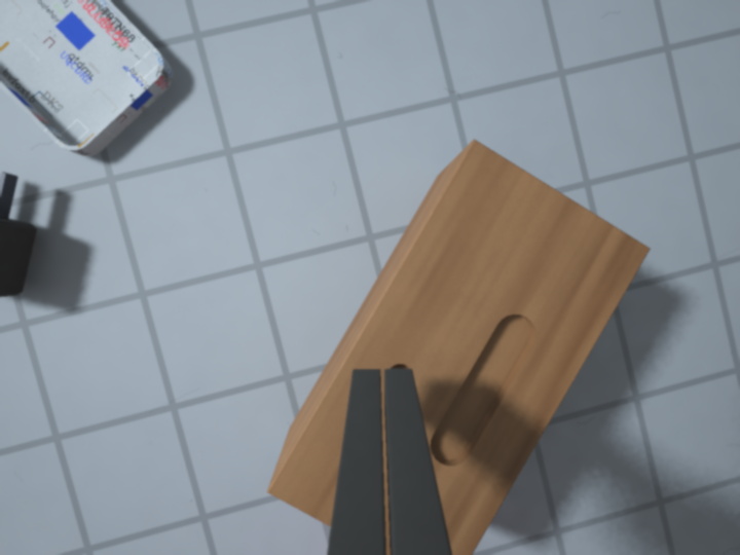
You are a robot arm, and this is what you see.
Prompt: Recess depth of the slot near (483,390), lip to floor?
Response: 4 mm.

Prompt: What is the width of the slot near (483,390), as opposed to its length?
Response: 13 mm.

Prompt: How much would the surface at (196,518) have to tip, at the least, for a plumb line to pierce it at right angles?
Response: 0 deg.

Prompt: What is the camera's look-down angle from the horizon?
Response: 87 deg.

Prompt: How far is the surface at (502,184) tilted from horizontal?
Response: 0 deg.

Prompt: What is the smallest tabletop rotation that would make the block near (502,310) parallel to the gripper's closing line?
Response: 59 deg.

